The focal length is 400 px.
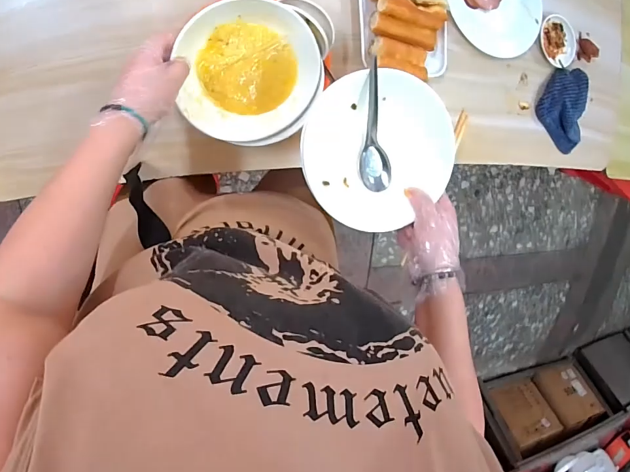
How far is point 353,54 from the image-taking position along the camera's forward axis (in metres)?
0.521

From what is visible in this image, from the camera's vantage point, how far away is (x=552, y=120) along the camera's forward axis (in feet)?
2.001

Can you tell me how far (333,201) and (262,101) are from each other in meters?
0.159

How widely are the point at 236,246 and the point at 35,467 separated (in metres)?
0.237

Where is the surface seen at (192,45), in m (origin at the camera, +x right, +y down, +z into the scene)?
(-0.128, -0.217, 0.402)

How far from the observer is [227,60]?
0.440 meters

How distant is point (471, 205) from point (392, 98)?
4.154 feet

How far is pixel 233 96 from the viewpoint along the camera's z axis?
463 mm

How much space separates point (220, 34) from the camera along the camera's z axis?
42.4 centimetres

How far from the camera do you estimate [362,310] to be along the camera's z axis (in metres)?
0.258

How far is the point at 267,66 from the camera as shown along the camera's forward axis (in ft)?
1.501

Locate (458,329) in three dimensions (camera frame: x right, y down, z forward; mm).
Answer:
(160, 97, 412)

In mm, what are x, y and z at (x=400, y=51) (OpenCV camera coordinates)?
(124, -247, 497)

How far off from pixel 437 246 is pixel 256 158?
0.279m

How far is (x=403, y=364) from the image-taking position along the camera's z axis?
9.04 inches

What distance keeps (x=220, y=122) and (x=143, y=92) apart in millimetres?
133

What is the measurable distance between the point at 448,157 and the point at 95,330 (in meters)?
0.389

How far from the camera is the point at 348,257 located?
1546 millimetres
